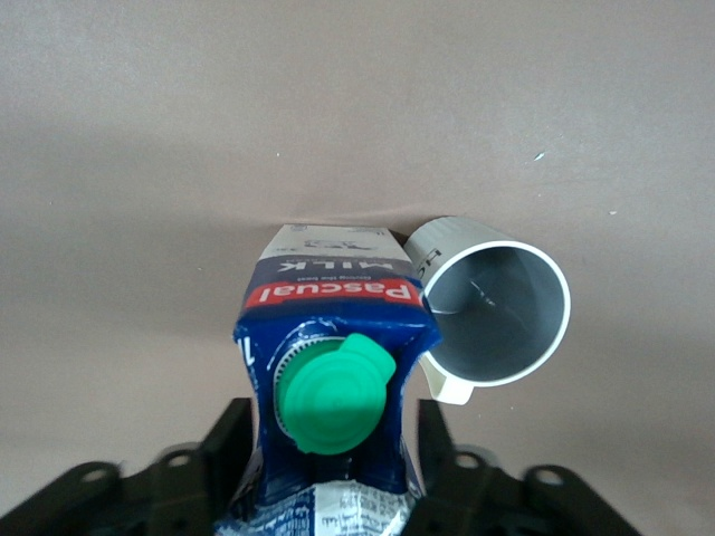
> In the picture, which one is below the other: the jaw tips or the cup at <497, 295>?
the jaw tips
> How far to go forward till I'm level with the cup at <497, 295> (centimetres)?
13.2 centimetres
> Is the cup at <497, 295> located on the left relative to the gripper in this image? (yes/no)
no
